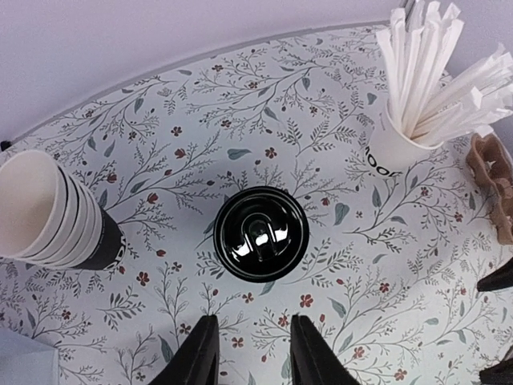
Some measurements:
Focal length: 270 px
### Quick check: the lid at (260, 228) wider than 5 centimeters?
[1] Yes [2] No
[1]

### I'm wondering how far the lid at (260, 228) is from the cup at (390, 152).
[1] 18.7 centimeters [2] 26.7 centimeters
[1]

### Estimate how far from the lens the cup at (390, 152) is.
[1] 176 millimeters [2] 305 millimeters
[2]

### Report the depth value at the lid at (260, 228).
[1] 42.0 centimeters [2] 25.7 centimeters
[2]

